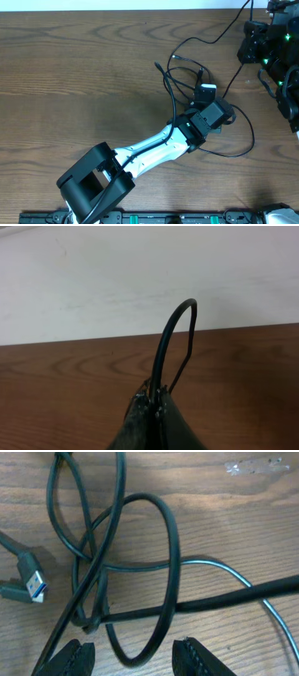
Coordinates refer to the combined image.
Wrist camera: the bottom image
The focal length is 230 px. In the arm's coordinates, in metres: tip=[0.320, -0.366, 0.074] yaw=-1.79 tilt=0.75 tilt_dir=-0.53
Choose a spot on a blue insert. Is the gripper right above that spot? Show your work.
Blue insert: pixel (39, 589)
Spot straight below the gripper: (103, 644)
Error right in the picture ≈ -0.046 m
Error up in the picture ≈ 0.036 m
Picture right, in the arm's axes = (cos(yaw), sin(yaw)) = (cos(-1.79), sin(-1.79)) = (-0.217, -0.976)
Picture up, in the arm's axes = (-sin(yaw), cos(yaw)) = (0.976, -0.217)
Move = error right · picture right + error up · picture up = -0.046 · (-0.217, -0.976) + 0.036 · (0.976, -0.217) = (0.045, 0.037) m
Goal = tip + move = (0.320, -0.366) + (0.045, 0.037) = (0.365, -0.329) m
Length of the move = √(0.045² + 0.037²) = 0.058 m
Lined up (within 0.02 m)? 0.058 ≥ 0.02, so no
